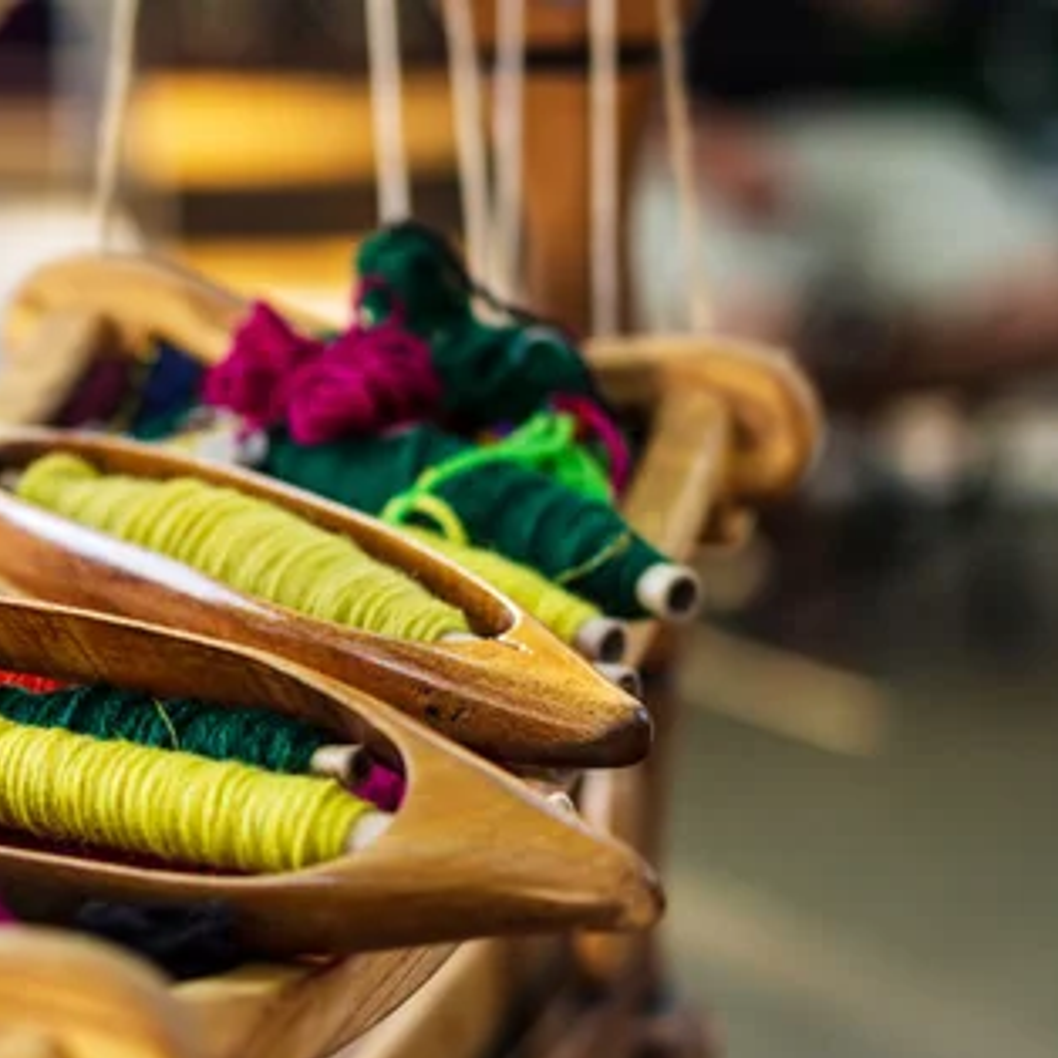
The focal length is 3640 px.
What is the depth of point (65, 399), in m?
0.996
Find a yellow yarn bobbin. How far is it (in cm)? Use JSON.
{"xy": [48, 776], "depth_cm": 74.8}
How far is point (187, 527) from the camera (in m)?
0.847
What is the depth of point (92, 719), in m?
0.775
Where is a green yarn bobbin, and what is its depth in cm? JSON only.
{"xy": [463, 335], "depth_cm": 95.9}
